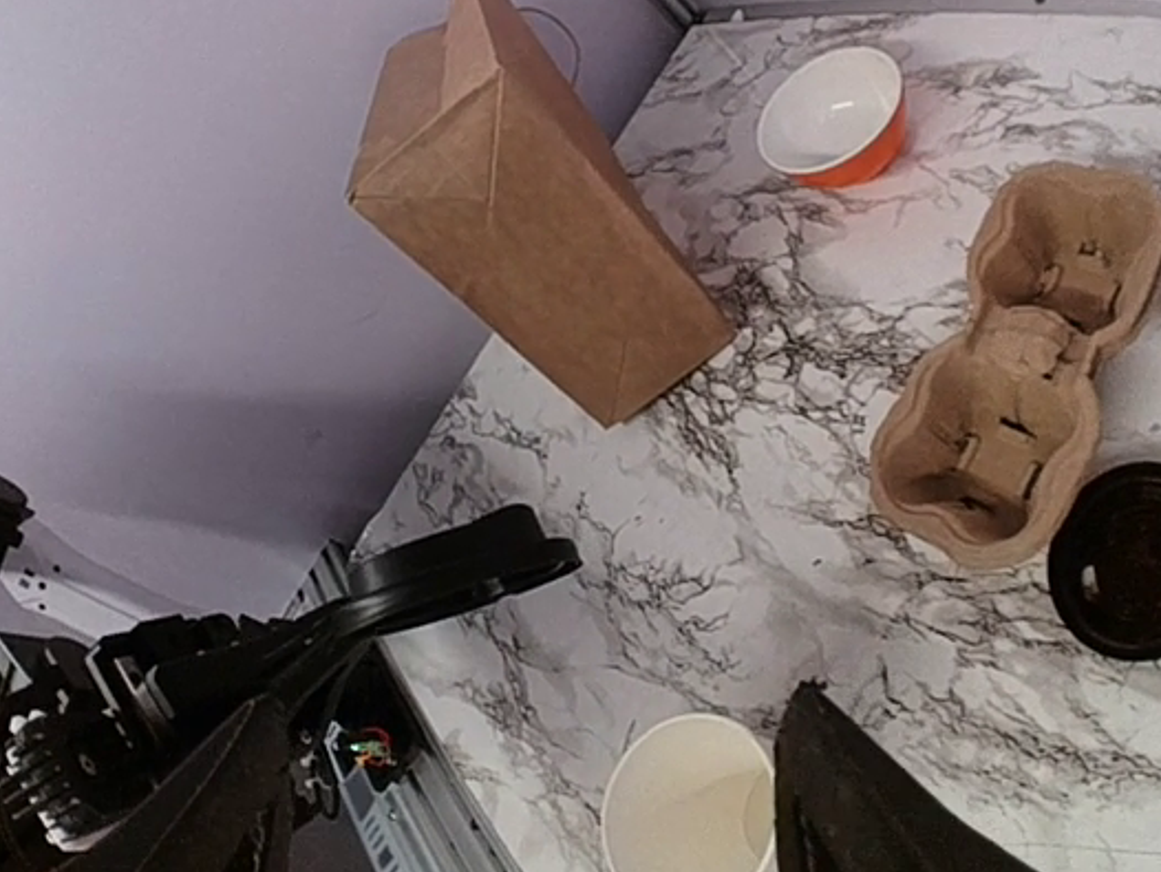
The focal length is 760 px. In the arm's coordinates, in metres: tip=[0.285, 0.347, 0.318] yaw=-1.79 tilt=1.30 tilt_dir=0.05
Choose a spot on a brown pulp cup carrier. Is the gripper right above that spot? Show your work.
Brown pulp cup carrier: at (981, 451)
Going straight down, the gripper lands at: (1000, 799)
Error right in the image ≈ 0.043 m, ignoring height (the point only appears left of the landing spot because of the viewpoint)
Error up in the image ≈ 0.166 m
Image right, in the arm's axes = (cos(yaw), sin(yaw)) = (cos(-1.79), sin(-1.79)) = (-0.217, -0.976)
Image up, in the arm's axes = (-sin(yaw), cos(yaw)) = (0.976, -0.217)
Move = error right · image right + error up · image up = 0.043 · (-0.217, -0.976) + 0.166 · (0.976, -0.217) = (0.153, -0.078) m
Goal = tip + move = (0.285, 0.347) + (0.153, -0.078) = (0.438, 0.269) m
Length of the move = √(0.153² + (-0.078)²) = 0.172 m
Lined up (within 0.02 m)? 0.172 ≥ 0.02, so no
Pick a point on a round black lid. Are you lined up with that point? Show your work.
Round black lid: at (1144, 548)
Going straight down, the gripper lands at: (1000, 799)
Error right in the image ≈ 0.100 m
Error up in the image ≈ 0.084 m
Image right, in the arm's axes = (cos(yaw), sin(yaw)) = (cos(-1.79), sin(-1.79)) = (-0.217, -0.976)
Image up, in the arm's axes = (-sin(yaw), cos(yaw)) = (0.976, -0.217)
Move = error right · image right + error up · image up = 0.100 · (-0.217, -0.976) + 0.084 · (0.976, -0.217) = (0.060, -0.116) m
Goal = tip + move = (0.285, 0.347) + (0.060, -0.116) = (0.345, 0.231) m
Length of the move = √(0.060² + (-0.116)²) = 0.131 m
Lined up (within 0.02 m)? 0.131 ≥ 0.02, so no
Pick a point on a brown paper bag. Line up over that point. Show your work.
Brown paper bag: at (486, 168)
Going straight down, the gripper lands at: (1000, 799)
Error right in the image ≈ -0.107 m
Error up in the image ≈ 0.335 m
Image right, in the arm's axes = (cos(yaw), sin(yaw)) = (cos(-1.79), sin(-1.79)) = (-0.217, -0.976)
Image up, in the arm's axes = (-sin(yaw), cos(yaw)) = (0.976, -0.217)
Move = error right · image right + error up · image up = -0.107 · (-0.217, -0.976) + 0.335 · (0.976, -0.217) = (0.350, 0.032) m
Goal = tip + move = (0.285, 0.347) + (0.350, 0.032) = (0.635, 0.379) m
Length of the move = √(0.350² + 0.032²) = 0.351 m
Lined up to begin with (within 0.02 m)? 0.351 ≥ 0.02, so no
